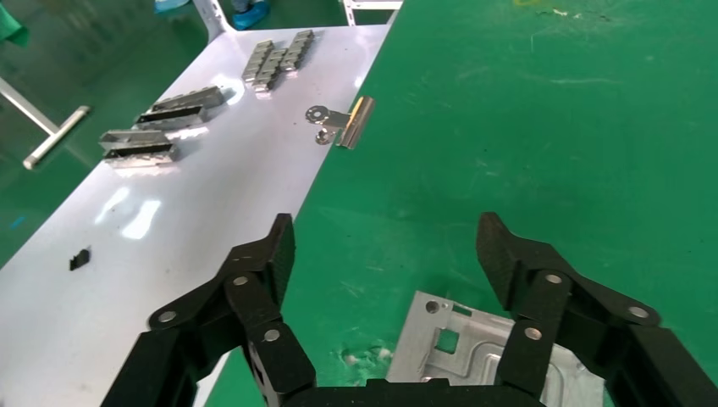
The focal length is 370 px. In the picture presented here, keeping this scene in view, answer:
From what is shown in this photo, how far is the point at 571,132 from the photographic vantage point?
0.315 meters

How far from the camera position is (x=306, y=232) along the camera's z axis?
30.5 cm

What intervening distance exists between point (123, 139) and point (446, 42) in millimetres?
544

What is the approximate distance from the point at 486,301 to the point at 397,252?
0.234ft

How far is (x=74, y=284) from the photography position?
476 millimetres

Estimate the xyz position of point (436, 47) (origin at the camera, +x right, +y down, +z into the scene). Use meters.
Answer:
(0.089, -0.187, 0.426)

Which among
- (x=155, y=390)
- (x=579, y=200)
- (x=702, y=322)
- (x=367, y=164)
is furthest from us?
(x=367, y=164)

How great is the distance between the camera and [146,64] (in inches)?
100.85

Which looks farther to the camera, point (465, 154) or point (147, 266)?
point (147, 266)

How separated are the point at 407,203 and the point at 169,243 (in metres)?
0.345

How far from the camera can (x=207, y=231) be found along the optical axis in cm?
48.3

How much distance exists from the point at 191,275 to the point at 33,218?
199.0 cm

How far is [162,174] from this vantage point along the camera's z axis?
57.4 cm

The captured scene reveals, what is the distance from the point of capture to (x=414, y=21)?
0.468m

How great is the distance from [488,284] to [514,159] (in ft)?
0.387

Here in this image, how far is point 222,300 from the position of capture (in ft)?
0.370

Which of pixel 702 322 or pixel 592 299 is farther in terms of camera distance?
pixel 702 322

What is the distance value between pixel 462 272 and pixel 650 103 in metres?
0.236

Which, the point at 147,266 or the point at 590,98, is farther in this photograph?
the point at 147,266

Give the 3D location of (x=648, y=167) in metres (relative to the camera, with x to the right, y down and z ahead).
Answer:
(0.223, -0.031, 0.281)

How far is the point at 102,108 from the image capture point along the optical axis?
2.330m

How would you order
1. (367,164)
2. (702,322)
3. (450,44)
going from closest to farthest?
(702,322), (367,164), (450,44)

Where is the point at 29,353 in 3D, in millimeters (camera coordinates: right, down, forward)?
(-387, 170, 428)
